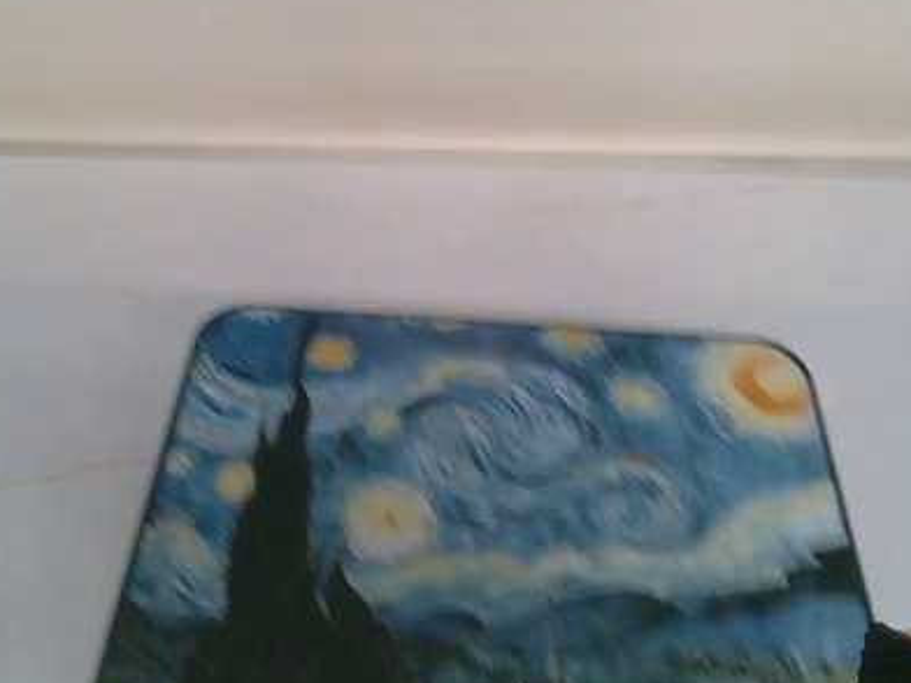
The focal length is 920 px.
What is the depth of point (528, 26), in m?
0.412
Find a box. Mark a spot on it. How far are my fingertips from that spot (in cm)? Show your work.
Where the fingertips would meet: at (397, 680), depth ≈ 9.4 cm
Box: at (491, 595), depth ≈ 20.9 cm
Ahead = object depth - fingertip depth = 20.9 - 9.4 = 11.5 cm
Right of the fingertips ≈ 2.3 cm
Down from the fingertips ≈ 2.4 cm
Straight-line distance = √(ahead² + right² + down²) = √(11.5² + 2.3² + 2.4²) = 12.0 cm
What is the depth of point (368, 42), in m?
0.421
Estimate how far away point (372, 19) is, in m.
0.412
